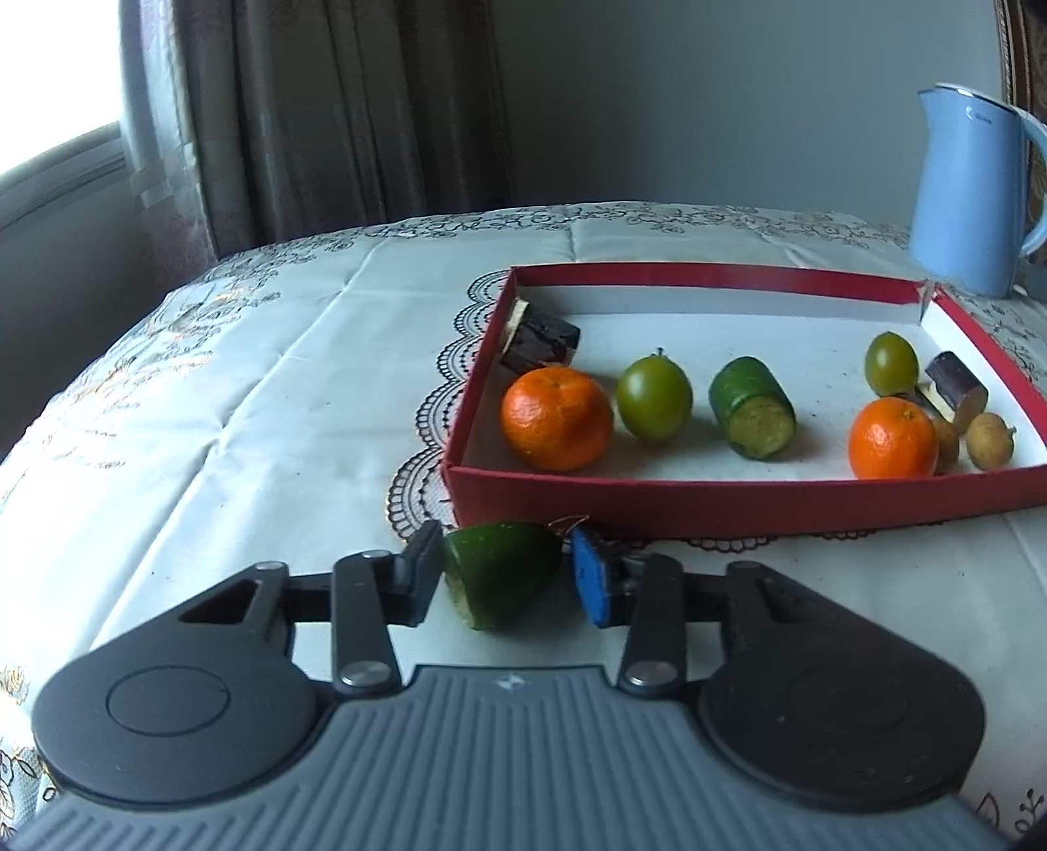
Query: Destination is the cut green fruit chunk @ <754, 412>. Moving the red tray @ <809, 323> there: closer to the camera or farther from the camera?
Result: closer
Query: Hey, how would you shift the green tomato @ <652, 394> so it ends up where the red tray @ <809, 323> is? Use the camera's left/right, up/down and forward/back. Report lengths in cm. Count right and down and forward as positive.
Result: (14.1, -5.2, 8.5)
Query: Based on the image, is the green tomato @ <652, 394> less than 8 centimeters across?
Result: Yes
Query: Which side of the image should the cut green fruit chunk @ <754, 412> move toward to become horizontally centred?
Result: left
